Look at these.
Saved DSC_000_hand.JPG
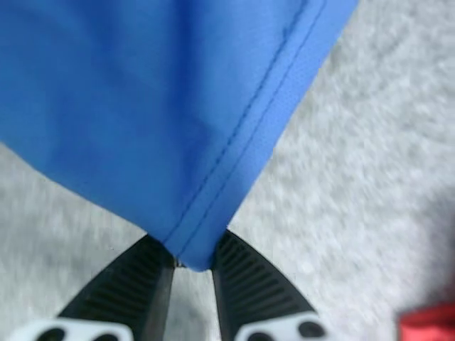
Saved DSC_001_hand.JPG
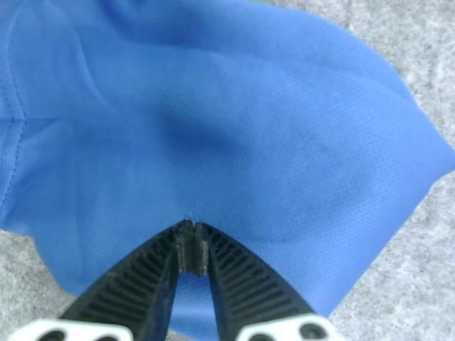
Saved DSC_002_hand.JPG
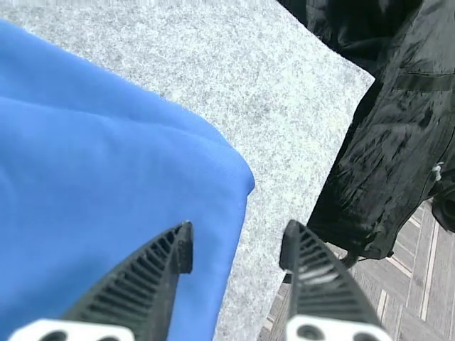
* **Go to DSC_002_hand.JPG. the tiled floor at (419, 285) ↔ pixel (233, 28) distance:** 135cm
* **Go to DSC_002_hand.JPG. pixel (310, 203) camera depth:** 26cm
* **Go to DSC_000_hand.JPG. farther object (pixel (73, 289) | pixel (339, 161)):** Pixel (73, 289)
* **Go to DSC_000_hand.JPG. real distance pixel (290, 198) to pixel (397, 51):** 7cm
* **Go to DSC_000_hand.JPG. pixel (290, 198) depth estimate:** 15cm
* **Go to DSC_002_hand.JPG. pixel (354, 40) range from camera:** 43cm
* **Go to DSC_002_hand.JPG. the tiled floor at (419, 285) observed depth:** 125cm
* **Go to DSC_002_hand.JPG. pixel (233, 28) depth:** 28cm
